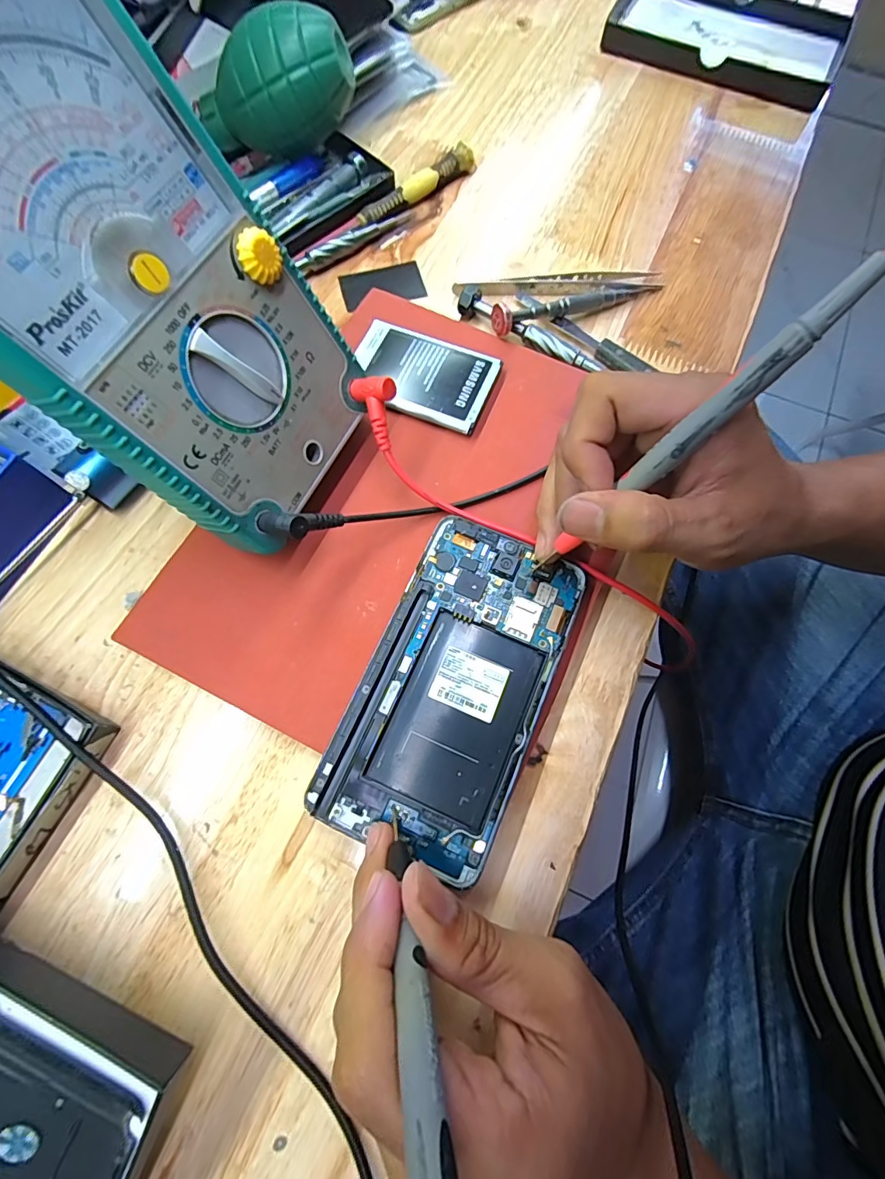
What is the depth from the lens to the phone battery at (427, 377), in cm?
26.6
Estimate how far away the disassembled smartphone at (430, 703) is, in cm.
21.3
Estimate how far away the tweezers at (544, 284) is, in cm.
29.9
